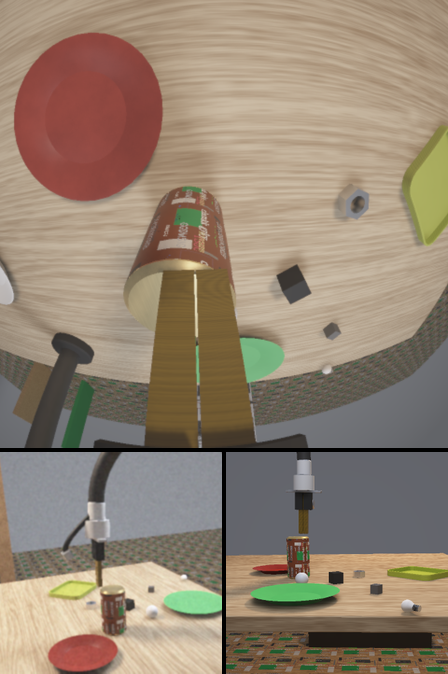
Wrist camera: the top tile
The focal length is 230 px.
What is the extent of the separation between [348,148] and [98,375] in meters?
0.640

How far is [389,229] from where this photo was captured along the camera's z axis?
26.1 centimetres

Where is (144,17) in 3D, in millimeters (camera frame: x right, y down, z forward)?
(-63, -182, 134)

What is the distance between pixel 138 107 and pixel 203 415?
20.2 centimetres

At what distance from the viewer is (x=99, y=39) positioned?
12.7 cm

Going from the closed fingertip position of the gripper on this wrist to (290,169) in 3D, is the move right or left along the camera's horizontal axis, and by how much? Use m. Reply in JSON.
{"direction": "right", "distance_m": 0.078}

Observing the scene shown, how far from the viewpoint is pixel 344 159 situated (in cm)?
21.2

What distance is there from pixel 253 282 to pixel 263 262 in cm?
3.2

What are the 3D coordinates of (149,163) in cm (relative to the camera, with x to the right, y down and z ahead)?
(-6.8, -5.6, 20.0)

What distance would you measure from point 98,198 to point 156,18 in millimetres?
177

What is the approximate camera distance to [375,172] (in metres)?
0.221

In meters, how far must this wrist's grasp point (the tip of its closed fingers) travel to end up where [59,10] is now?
0.273

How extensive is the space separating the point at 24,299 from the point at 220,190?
384mm

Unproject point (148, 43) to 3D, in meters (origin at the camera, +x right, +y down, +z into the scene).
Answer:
(-0.061, -0.157, 0.147)

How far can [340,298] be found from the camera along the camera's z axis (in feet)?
1.025

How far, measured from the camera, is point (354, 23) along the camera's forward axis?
14.3 centimetres

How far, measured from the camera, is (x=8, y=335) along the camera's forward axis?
33.9 cm

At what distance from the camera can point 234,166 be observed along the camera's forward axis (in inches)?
8.22

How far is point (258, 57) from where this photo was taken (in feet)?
0.534

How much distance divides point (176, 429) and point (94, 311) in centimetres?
31.9
